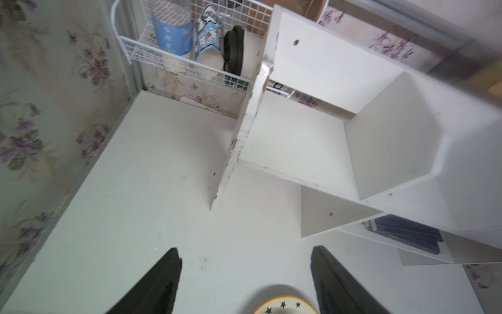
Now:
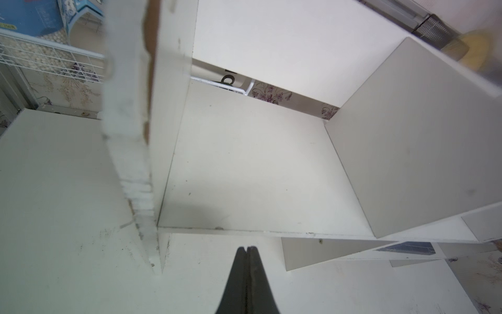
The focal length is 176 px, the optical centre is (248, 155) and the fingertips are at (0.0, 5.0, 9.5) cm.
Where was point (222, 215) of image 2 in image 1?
[266, 159]
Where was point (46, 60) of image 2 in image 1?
[179, 67]
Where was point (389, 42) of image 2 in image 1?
[390, 74]
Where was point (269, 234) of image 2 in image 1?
[290, 179]
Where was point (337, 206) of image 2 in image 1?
[337, 176]
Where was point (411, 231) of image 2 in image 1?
[384, 198]
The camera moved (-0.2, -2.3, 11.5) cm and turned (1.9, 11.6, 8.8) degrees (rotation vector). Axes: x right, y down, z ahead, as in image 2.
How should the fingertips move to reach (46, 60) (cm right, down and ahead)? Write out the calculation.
Match in image 1: (179, 67)
Lens distortion: small
Corrected for the turn = (179, 67) rotated by (-1.9, -11.6, -8.8) degrees = (121, 80)
Disparity in x = 121 - 46 = 75 px
Pixels from centre = 121 - 248 = -127 px
Depth = (focal length * move right - pixels from centre * move ahead) / disparity = (176 * (-0.2) - (-127) * 11.5) / 75 = (-35.2 - (-1460.5)) / 75 = 1425.3 / 75 = 19.0 cm
Right of the camera: about -21.8 cm
Down from the camera: about -9.7 cm
From the fingertips = (right, down, depth) - fingertips = (-21.8, -9.7, 19.0) - (0.0, 5.0, 9.5) = (-21.8, -14.7, 9.5) cm
Would the fingertips close on that exact spot? no
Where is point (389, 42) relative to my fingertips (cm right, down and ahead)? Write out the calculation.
Match in image 1: (390, 74)
Lens distortion: small
Corrected for the turn = (390, 74) rotated by (-1.9, -11.6, -8.8) degrees = (326, 75)
Disparity in x = 326 - 389 = -63 px
Pixels from centre = 326 - 248 = 78 px
Depth = (focal length * move right - pixels from centre * move ahead) / disparity = (176 * (-0.2) - 78 * 11.5) / (-63) = (-35.2 - 897) / (-63) = -932.2 / (-63) = 14.8 cm
Right of the camera: about 11.9 cm
Down from the camera: about -8.9 cm
From the fingertips = (right, down, depth) - fingertips = (11.9, -8.9, 14.8) - (0.0, 5.0, 9.5) = (11.9, -13.9, 5.3) cm
Would the fingertips close on that exact spot? no
